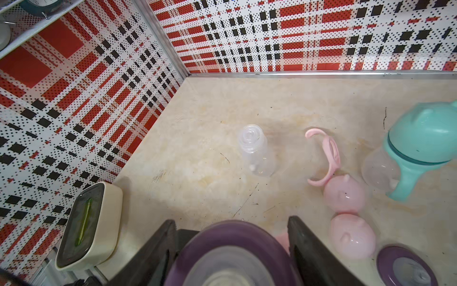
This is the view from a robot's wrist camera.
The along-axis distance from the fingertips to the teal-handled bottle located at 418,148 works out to 12.5cm.
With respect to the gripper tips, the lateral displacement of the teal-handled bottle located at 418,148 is 24.8cm right.
